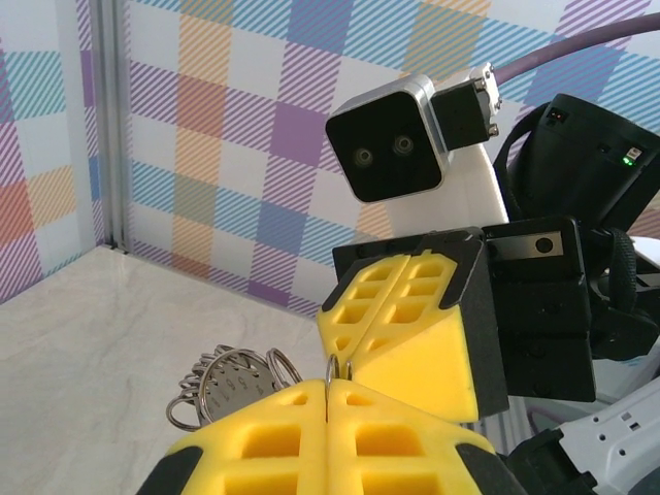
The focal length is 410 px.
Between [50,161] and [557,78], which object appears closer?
[557,78]

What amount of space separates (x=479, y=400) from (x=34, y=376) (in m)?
0.592

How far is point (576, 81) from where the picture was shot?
1.752 ft

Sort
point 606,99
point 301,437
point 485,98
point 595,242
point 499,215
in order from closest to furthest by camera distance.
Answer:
point 301,437 → point 485,98 → point 499,215 → point 595,242 → point 606,99

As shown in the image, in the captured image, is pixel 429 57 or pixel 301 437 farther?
pixel 429 57

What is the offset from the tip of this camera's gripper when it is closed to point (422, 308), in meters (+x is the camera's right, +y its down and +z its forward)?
(0.029, -0.017, 0.029)

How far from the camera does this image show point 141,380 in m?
0.546

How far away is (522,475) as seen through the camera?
0.418m

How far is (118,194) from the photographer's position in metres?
0.777

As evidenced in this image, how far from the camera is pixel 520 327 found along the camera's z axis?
0.517 feet

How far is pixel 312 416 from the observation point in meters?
0.073

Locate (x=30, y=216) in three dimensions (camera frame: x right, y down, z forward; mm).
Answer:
(-463, -52, 631)

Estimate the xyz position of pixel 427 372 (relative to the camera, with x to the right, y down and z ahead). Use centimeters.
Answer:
(2.8, 3.4, 11.0)

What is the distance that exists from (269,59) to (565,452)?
63.1cm

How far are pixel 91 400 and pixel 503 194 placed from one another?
532mm

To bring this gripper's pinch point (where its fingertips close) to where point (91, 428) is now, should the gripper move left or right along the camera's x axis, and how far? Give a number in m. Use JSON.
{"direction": "left", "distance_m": 0.277}

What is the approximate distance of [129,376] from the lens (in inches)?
21.52

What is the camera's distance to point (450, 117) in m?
0.151

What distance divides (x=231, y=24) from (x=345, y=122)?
21.84 inches

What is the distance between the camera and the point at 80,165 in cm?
70.3

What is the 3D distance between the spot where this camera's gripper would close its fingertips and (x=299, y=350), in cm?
58.2

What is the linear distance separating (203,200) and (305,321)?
0.973 ft

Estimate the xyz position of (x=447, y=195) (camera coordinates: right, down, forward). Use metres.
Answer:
(0.052, -0.023, 0.172)

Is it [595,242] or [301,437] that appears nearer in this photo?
[301,437]

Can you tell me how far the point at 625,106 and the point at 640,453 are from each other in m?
0.427

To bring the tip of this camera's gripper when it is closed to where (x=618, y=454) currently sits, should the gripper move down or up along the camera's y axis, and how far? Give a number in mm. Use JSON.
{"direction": "down", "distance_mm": 155}

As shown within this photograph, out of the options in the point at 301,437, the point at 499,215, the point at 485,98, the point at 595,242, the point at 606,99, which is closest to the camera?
the point at 301,437
